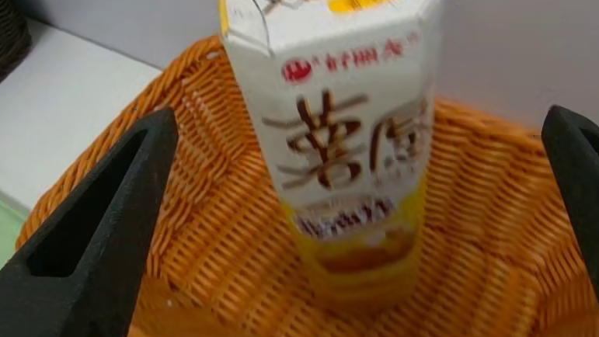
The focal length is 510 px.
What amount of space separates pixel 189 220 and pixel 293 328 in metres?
0.106

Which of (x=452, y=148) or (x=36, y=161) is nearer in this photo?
(x=452, y=148)

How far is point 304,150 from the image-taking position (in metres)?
0.159

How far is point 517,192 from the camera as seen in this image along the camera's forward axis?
0.282 m

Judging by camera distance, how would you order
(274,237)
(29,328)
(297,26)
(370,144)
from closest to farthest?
1. (29,328)
2. (297,26)
3. (370,144)
4. (274,237)

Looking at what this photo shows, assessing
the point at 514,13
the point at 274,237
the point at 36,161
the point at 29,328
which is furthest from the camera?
the point at 36,161

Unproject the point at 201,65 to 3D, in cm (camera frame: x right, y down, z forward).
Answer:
(-6.5, -6.9, 33.5)

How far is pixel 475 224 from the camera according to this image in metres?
0.311

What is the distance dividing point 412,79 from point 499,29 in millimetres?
132

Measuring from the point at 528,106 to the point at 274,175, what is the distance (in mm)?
165

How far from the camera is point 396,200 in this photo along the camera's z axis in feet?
0.631

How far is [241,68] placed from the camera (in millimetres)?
137

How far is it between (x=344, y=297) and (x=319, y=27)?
18.1cm

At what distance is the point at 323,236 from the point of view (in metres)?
0.211

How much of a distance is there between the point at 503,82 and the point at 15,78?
44.2cm

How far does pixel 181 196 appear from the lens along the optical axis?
0.347 m

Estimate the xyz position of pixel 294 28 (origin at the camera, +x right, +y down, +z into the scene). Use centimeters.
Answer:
(-0.1, -3.6, 12.7)

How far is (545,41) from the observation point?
236mm

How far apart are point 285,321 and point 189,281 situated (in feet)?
0.224

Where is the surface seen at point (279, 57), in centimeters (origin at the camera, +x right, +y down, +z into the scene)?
(-0.5, -2.8, 12.7)

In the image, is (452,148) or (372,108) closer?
(372,108)

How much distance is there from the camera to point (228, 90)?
35.4 centimetres

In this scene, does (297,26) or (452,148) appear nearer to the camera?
(297,26)
